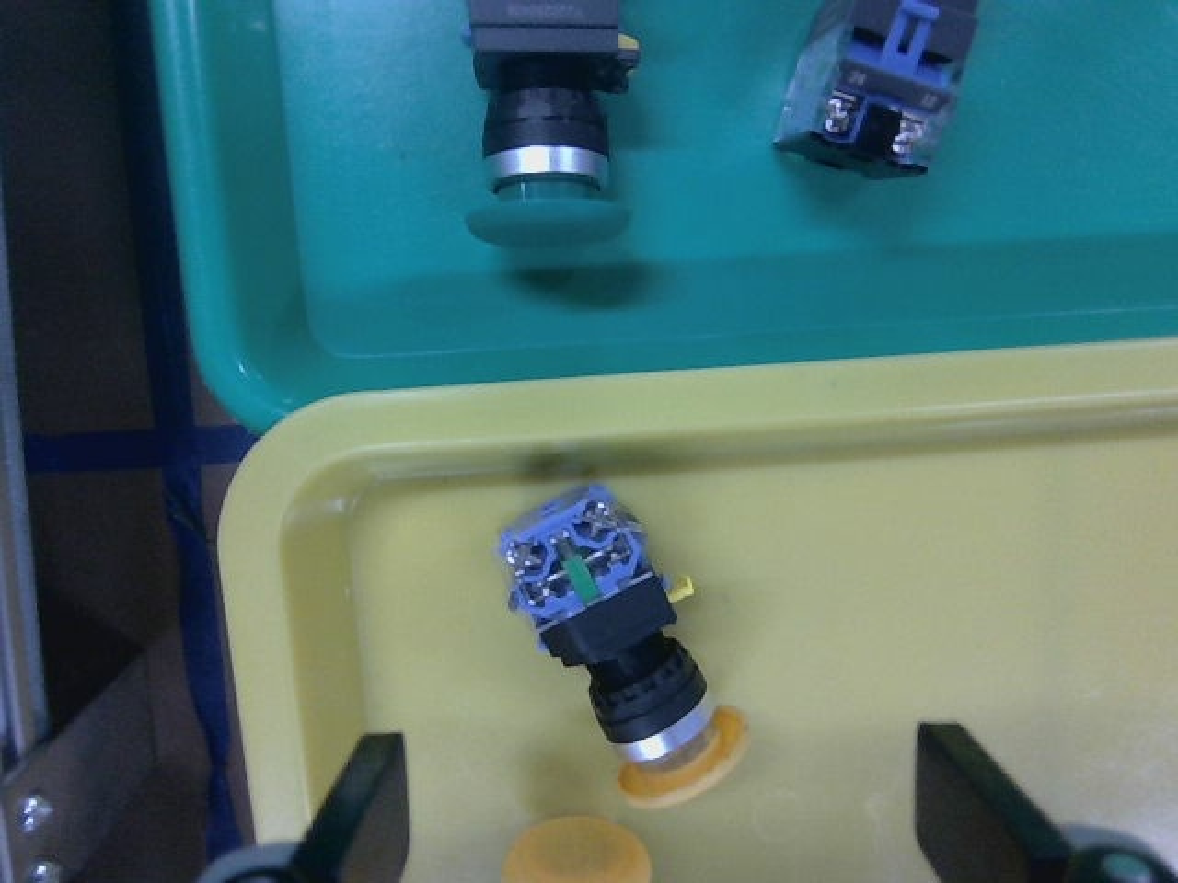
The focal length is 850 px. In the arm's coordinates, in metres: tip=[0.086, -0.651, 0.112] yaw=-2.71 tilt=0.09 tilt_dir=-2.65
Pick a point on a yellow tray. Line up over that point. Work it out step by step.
Yellow tray: at (930, 538)
Going straight down, the gripper lands at: (619, 649)
Gap right in the picture ≈ 0.101 m
Gap up in the picture ≈ 0.018 m
Picture right, in the arm's axes = (cos(yaw), sin(yaw)) = (cos(-2.71), sin(-2.71)) = (-0.908, -0.418)
Picture up, in the arm's axes = (-sin(yaw), cos(yaw)) = (0.418, -0.908)
Move = gap right × picture right + gap up × picture up = 0.101 × (-0.908, -0.418) + 0.018 × (0.418, -0.908) = (-0.084, -0.059) m
Target = tip + move = (0.086, -0.651) + (-0.084, -0.059) = (0.002, -0.710) m
Distance to move = √((-0.084)² + (-0.059)²) = 0.103 m
Lined up already (within 0.02 m)? 0.103 ≥ 0.02, so no
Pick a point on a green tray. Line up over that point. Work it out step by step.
Green tray: at (324, 120)
Going straight down, the gripper lands at: (619, 649)
Gap right in the picture ≈ -0.074 m
Gap up in the picture ≈ 0.141 m
Picture right, in the arm's axes = (cos(yaw), sin(yaw)) = (cos(-2.71), sin(-2.71)) = (-0.908, -0.418)
Picture up, in the arm's axes = (-sin(yaw), cos(yaw)) = (0.418, -0.908)
Move = gap right × picture right + gap up × picture up = -0.074 × (-0.908, -0.418) + 0.141 × (0.418, -0.908) = (0.126, -0.097) m
Target = tip + move = (0.086, -0.651) + (0.126, -0.097) = (0.212, -0.748) m
Distance to move = √(0.126² + (-0.097)²) = 0.159 m
Lined up already (within 0.02 m)? 0.159 ≥ 0.02, so no
